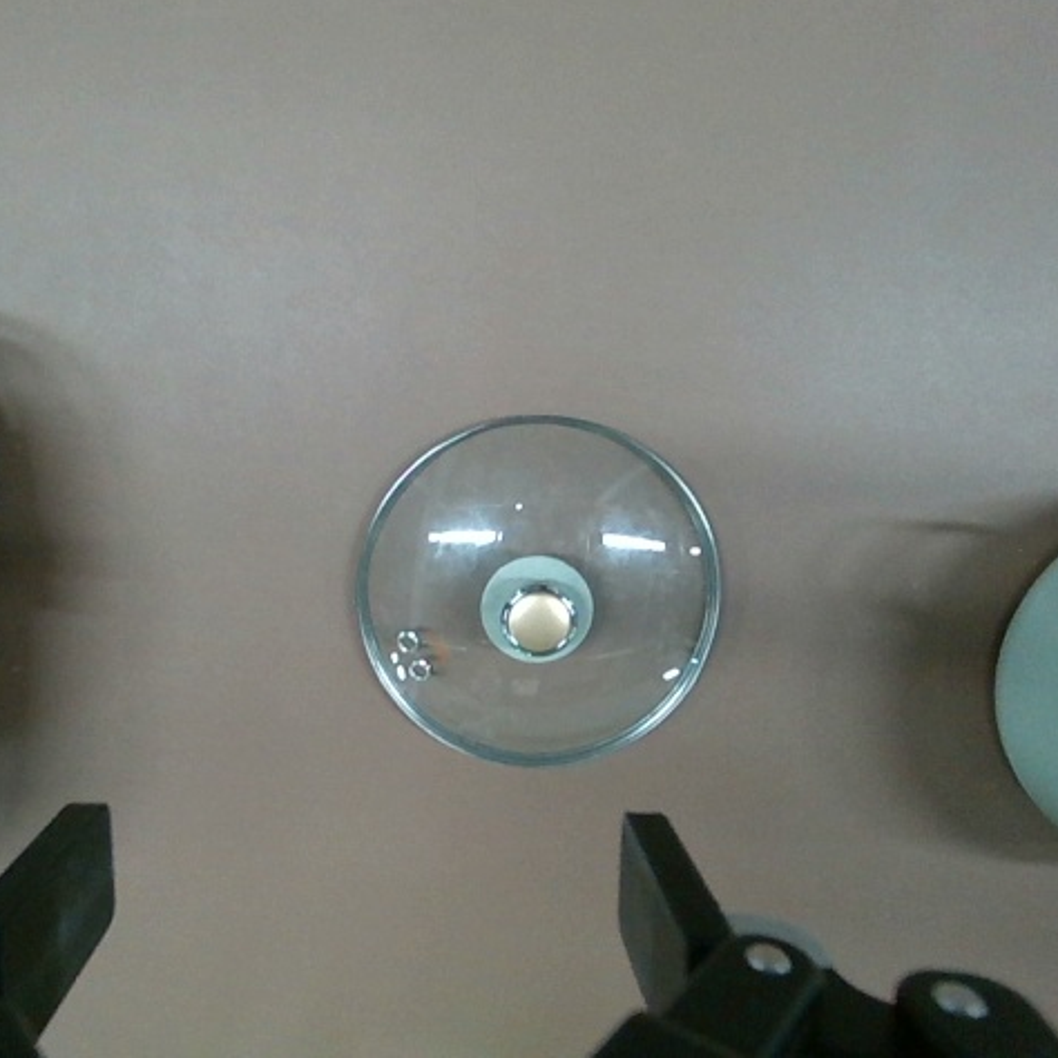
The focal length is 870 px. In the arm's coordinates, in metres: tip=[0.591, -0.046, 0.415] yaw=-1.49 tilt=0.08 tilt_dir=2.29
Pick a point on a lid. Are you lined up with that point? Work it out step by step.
Lid: at (536, 583)
Where the gripper would land: (448, 538)
Offset right in the image: about 0.056 m
Offset up in the image: about -0.024 m
Image right, in the arm's axes = (cos(yaw), sin(yaw)) = (cos(-1.49), sin(-1.49)) = (0.081, -0.997)
Image up, in the arm's axes = (-sin(yaw), cos(yaw)) = (0.997, 0.081)
Move = offset right * image right + offset up * image up = 0.056 * (0.081, -0.997) + (-0.024) * (0.997, 0.081) = (-0.019, -0.058) m
New position = tip + move = (0.591, -0.046) + (-0.019, -0.058) = (0.572, -0.104) m
Length of the move = sqrt((-0.019)^2 + (-0.058)^2) = 0.061 m
Lined up (within 0.02 m)? 0.061 >= 0.02, so no
